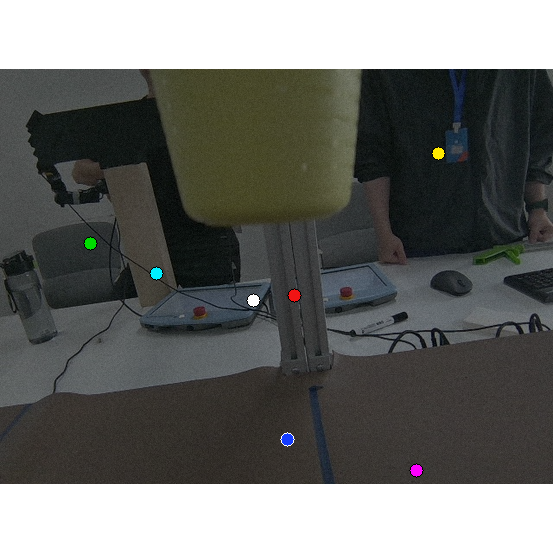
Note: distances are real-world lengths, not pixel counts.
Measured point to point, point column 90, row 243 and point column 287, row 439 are 1997 millimetres apart.
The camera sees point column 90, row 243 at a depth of 2125 millimetres.
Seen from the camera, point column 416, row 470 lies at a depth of 371 millimetres.
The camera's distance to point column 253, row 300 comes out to 1016 millimetres.
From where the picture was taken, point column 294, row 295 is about 501 millimetres away.
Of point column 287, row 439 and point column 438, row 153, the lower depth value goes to point column 287, row 439.
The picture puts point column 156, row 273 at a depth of 1155 millimetres.
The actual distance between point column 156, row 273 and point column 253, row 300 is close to 325 millimetres.
